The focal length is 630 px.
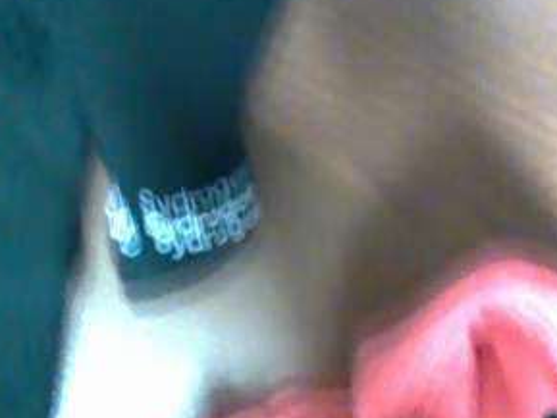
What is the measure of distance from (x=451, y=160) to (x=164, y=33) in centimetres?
13.7

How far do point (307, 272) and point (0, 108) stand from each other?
0.144 metres

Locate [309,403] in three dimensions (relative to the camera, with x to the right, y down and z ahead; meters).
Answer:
(0.012, 0.081, 0.260)

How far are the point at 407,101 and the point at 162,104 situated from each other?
0.112m

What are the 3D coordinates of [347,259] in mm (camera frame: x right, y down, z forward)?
(30, 22, 275)

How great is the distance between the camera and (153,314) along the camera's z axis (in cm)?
26.2

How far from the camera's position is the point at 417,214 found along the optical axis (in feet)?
0.923

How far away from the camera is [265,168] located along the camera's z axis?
0.907 ft

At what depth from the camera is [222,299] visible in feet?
0.873

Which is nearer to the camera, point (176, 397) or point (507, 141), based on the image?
point (176, 397)

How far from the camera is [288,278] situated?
0.888 ft

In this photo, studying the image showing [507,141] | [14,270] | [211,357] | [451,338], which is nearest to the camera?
[451,338]

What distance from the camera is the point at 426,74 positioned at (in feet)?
0.956

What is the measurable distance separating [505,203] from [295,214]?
0.095 meters

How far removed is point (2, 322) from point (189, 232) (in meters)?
0.084

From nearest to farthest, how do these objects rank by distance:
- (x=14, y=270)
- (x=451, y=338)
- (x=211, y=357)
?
(x=451, y=338), (x=14, y=270), (x=211, y=357)

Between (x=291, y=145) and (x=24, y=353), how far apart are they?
0.143 metres

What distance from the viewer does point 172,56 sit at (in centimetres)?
25.7

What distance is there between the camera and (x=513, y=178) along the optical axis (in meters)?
0.289

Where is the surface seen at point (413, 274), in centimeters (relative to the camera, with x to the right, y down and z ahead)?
(5.8, 2.9, 27.7)

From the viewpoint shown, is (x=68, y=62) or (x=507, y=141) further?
(x=507, y=141)

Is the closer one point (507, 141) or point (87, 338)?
point (87, 338)

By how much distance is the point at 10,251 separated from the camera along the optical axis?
243 millimetres
